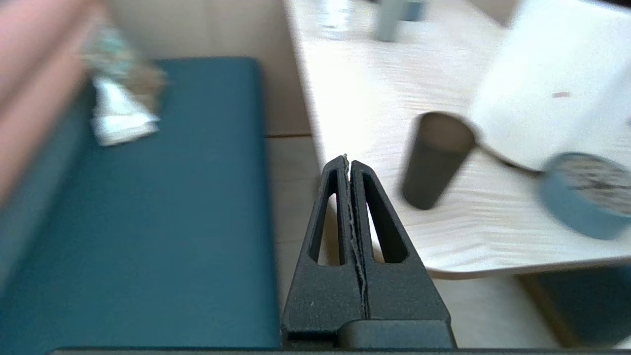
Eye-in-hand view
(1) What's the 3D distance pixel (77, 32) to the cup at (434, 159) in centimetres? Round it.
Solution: 102 centimeters
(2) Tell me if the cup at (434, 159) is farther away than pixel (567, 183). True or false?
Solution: false
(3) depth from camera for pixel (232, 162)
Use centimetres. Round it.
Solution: 93 centimeters
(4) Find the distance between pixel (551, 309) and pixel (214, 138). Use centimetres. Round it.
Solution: 131 centimeters
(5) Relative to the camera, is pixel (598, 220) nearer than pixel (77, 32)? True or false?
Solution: true
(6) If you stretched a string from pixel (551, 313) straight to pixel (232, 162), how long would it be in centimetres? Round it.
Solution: 123 centimeters
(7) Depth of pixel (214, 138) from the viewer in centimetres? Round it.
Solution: 101 centimeters
